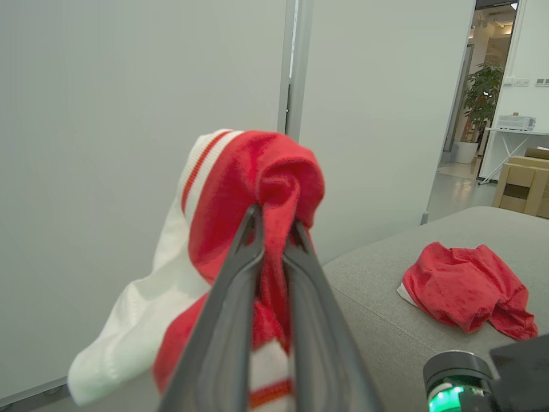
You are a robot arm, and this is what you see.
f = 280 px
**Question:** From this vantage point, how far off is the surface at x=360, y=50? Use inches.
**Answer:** 33.2 inches.

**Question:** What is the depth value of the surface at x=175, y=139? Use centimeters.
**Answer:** 58.3 centimeters.

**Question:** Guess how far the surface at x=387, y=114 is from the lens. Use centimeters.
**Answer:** 101.7 centimeters.

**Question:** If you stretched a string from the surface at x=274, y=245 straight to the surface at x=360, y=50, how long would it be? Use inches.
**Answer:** 37.1 inches.

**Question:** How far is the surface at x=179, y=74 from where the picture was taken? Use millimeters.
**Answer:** 547 millimeters.

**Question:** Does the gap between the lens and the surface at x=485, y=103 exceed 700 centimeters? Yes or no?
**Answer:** No.

